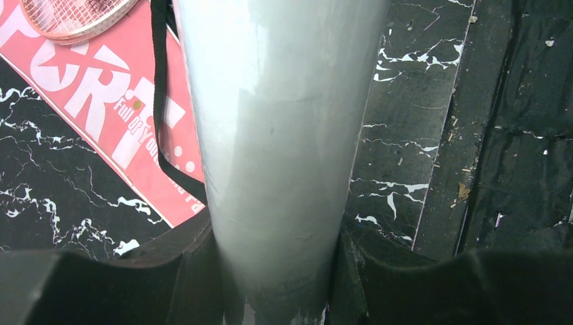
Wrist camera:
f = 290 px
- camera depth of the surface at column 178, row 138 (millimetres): 321
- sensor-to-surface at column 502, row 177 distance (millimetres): 238
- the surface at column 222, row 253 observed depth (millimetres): 95
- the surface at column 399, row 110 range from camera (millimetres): 265
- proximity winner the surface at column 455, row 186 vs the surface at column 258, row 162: surface at column 258, row 162
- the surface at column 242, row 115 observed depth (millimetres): 67
